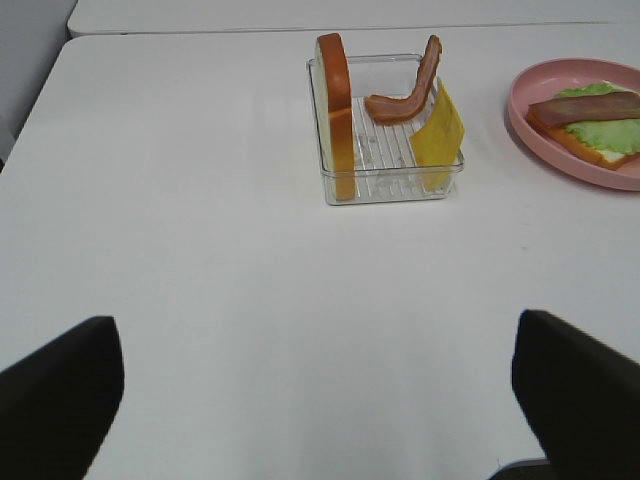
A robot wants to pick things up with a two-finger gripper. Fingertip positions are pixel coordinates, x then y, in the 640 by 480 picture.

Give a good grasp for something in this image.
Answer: [[306, 68], [351, 67]]

